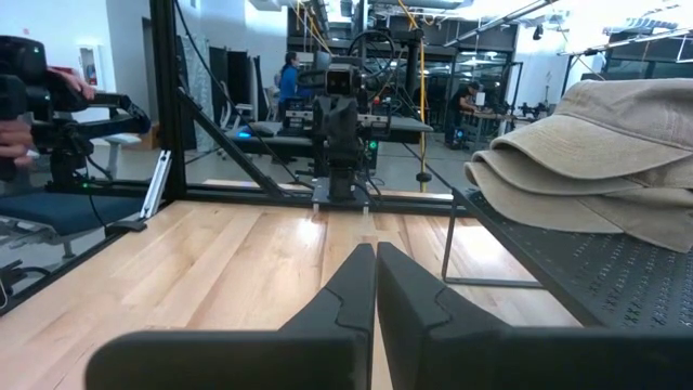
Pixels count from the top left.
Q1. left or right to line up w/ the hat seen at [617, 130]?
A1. right

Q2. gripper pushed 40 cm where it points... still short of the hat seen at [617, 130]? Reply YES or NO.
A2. NO

